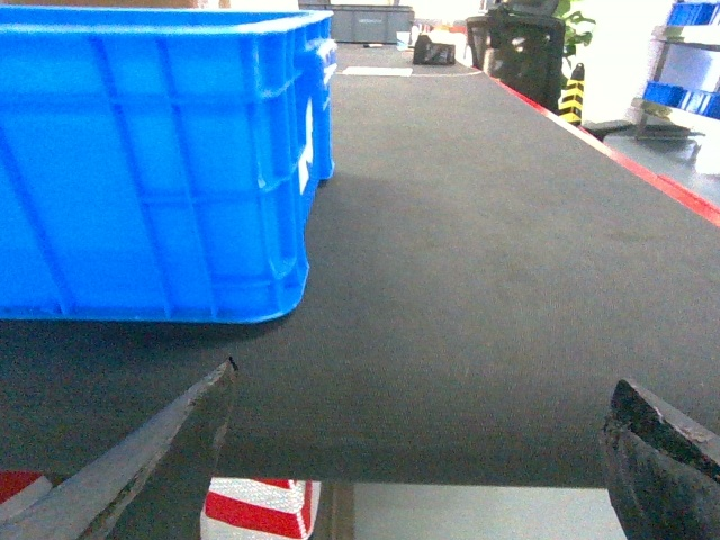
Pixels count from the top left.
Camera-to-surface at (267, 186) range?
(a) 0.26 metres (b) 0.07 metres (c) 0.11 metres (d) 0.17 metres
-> (a)
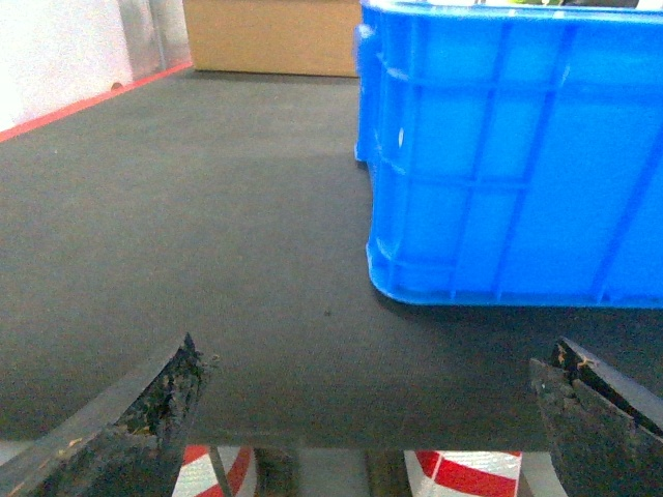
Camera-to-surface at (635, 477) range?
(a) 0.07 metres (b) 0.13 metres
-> (a)
